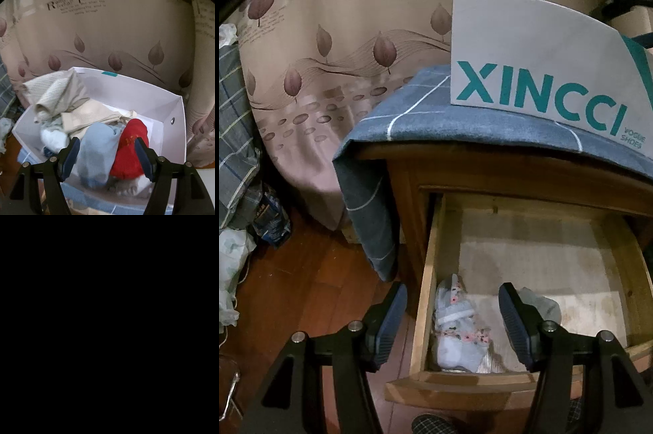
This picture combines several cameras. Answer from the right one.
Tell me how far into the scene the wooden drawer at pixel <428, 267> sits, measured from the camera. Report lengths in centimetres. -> 23.1 cm or so.
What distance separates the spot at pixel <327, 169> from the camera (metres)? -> Close to 0.487 m.
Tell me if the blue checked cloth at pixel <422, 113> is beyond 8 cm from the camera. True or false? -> True
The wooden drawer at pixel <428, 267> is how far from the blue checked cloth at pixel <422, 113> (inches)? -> The distance is about 6.4 in.
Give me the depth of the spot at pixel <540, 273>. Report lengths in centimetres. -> It's 28.4 cm away.
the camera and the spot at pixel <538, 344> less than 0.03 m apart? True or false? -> False
